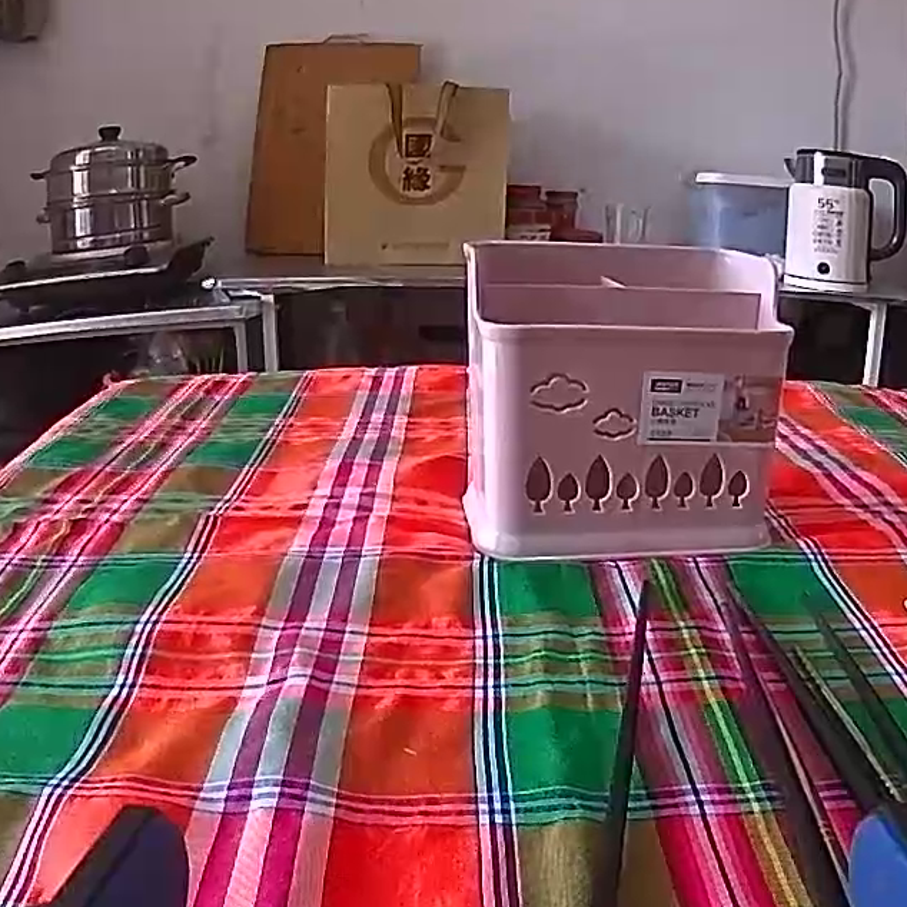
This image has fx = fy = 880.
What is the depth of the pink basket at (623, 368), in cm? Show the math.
Physical size ≈ 14.3 cm
Edge pixels: (470, 400), (778, 401)
Size in the image = √((778 − 470)² + (401 − 400)²) = 308 px
Depth = focal length × physical size / size in the image = 880 × 14.3 / 308 = 40.9 cm
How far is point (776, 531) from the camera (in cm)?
44.7
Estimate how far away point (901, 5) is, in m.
1.515
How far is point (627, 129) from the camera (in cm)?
160.5
